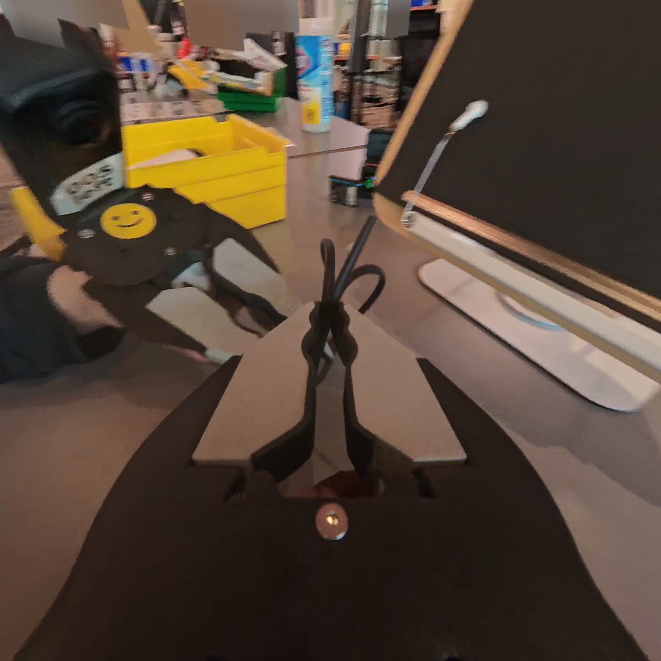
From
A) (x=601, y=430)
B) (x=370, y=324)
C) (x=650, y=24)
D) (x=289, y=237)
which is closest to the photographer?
(x=370, y=324)

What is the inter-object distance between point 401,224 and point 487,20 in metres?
0.151

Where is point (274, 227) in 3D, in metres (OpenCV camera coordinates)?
(-0.084, -0.155, 0.417)

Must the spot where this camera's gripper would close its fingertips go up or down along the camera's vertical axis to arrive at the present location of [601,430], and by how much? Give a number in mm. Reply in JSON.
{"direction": "down", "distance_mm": 89}

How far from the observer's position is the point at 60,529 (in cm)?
16.4

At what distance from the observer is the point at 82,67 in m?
0.096

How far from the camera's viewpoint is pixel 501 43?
200 mm

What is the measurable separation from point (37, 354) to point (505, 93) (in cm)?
40.4

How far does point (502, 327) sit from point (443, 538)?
273 mm

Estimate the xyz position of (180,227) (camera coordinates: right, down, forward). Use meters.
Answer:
(-0.092, -0.063, 0.169)

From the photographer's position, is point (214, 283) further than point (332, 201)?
No

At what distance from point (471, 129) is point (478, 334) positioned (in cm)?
17.2

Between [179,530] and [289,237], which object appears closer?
[179,530]

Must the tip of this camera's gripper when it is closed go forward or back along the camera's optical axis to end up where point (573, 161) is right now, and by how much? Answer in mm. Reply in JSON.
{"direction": "forward", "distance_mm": 21}

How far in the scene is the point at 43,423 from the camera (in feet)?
0.680

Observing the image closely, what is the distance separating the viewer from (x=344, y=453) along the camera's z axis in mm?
194

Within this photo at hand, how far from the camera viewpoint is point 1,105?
89 millimetres

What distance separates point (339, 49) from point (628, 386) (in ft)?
16.598

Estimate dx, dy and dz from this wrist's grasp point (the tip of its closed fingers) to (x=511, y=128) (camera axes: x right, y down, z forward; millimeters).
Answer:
(129, -129, 44)

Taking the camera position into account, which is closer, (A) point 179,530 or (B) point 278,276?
(A) point 179,530

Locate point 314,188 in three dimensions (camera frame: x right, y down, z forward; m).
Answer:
(-0.031, -0.266, 0.520)

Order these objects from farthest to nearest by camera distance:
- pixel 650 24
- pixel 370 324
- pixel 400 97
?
pixel 400 97, pixel 650 24, pixel 370 324

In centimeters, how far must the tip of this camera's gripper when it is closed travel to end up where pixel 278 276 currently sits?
4.7

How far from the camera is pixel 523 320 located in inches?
11.02

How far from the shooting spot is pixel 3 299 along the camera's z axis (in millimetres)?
201

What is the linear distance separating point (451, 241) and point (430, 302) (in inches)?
4.05

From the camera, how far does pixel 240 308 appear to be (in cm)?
28.4
